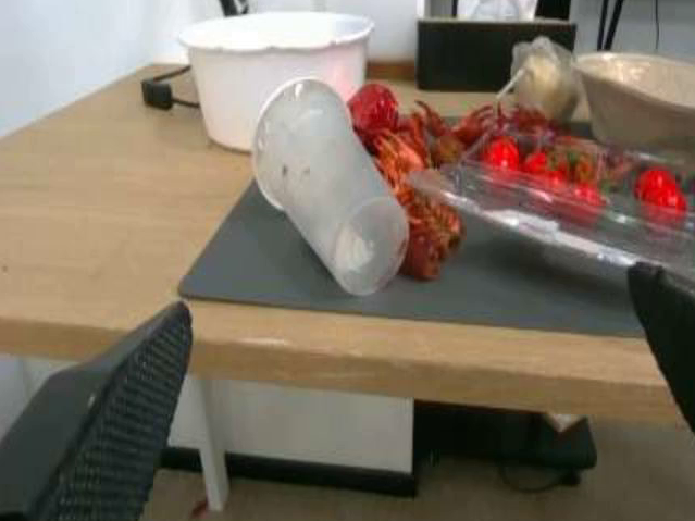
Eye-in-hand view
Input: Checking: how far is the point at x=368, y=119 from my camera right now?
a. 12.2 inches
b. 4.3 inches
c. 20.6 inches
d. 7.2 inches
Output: c
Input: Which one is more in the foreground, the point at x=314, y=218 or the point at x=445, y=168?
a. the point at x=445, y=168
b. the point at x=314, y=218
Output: b
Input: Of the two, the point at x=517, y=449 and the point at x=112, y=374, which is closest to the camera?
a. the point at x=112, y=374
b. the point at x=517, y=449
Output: a
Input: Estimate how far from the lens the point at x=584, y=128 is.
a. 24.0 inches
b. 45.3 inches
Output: a
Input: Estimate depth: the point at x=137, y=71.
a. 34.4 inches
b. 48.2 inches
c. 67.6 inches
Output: a
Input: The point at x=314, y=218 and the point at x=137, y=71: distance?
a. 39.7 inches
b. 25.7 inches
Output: b
